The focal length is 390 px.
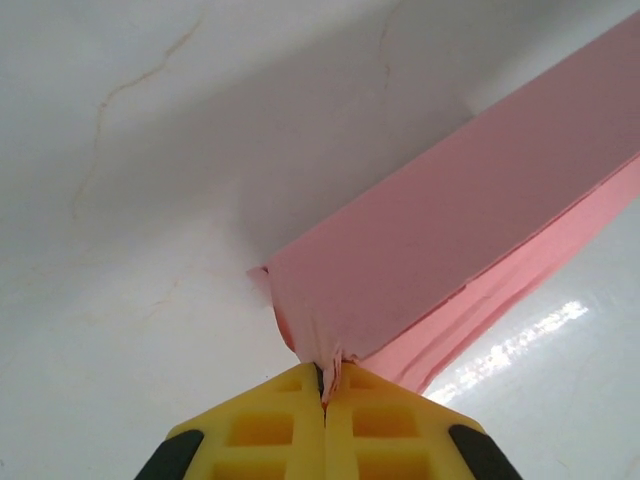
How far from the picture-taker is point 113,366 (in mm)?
215

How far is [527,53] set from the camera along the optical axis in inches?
8.88

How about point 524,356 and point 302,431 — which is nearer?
point 302,431

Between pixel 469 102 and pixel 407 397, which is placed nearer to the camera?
pixel 407 397

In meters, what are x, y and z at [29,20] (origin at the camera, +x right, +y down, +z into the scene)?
(-0.157, -0.118, 0.210)

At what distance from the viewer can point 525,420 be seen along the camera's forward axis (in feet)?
0.75

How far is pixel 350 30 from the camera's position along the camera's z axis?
0.721ft

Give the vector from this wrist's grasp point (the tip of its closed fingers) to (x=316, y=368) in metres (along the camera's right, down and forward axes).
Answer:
(-0.002, -0.007, -0.007)

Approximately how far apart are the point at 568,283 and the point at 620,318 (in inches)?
1.51

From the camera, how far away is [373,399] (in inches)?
2.86

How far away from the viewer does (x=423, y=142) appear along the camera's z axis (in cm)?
22.3

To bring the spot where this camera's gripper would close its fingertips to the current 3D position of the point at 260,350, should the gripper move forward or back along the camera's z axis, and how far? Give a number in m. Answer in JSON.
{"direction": "forward", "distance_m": 0.125}

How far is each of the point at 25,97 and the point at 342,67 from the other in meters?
0.17

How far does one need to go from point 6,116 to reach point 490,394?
0.31 metres

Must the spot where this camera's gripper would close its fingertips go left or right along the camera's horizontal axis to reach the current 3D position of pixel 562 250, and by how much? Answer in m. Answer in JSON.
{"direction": "right", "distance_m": 0.130}

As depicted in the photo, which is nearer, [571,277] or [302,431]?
[302,431]

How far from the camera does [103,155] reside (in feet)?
0.70

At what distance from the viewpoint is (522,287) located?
0.21m

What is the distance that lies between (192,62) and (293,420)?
206 millimetres

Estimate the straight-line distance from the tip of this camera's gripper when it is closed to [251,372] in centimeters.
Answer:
13.7

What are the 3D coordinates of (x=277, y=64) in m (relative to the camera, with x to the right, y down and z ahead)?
(-0.024, -0.097, 0.218)

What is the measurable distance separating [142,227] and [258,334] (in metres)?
0.09

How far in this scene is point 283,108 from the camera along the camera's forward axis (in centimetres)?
21.8

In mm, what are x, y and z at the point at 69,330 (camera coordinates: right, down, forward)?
(-137, 50, 213)

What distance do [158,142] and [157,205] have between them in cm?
3.5
